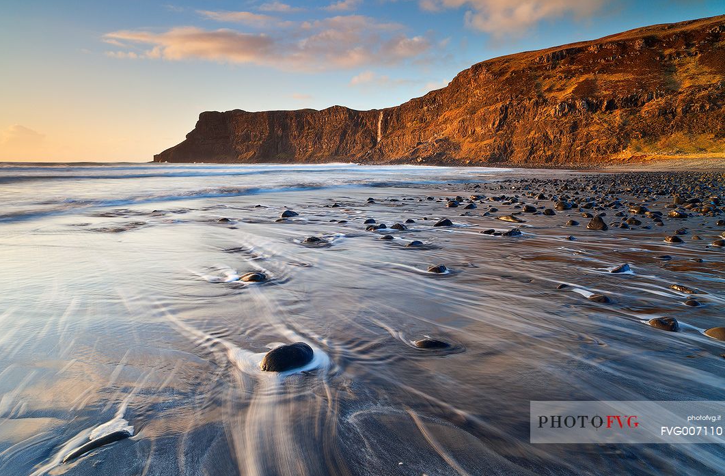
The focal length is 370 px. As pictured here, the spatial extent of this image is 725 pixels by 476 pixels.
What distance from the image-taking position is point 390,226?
6094 millimetres

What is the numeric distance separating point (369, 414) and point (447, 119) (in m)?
76.3

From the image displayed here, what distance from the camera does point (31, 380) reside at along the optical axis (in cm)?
162

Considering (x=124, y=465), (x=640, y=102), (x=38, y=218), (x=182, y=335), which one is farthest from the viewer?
(x=640, y=102)

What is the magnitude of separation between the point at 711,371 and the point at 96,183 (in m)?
19.2

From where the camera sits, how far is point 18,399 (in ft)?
4.85

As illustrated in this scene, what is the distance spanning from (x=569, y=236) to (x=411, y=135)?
257 feet

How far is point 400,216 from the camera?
7567 millimetres

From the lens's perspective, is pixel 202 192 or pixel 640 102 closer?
pixel 202 192

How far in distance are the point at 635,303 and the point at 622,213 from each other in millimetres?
5523

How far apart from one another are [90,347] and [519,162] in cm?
5964

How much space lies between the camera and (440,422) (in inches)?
53.4

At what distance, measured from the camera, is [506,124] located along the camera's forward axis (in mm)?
59220

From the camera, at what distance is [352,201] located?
35.0ft

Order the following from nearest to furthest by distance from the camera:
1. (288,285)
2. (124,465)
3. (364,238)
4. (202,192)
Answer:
(124,465) → (288,285) → (364,238) → (202,192)

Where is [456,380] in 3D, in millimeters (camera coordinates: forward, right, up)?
(1639, 419, -634)

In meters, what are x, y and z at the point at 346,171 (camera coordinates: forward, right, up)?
(32.13, -1.42, 5.77)

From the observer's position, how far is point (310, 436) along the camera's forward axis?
128 centimetres

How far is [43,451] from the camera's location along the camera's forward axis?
1.19 metres

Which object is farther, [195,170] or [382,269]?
[195,170]

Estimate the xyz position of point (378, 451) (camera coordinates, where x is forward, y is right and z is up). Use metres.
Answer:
(1.21, 0.05, -0.70)

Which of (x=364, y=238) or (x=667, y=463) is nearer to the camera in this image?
(x=667, y=463)

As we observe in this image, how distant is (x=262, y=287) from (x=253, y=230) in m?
3.07
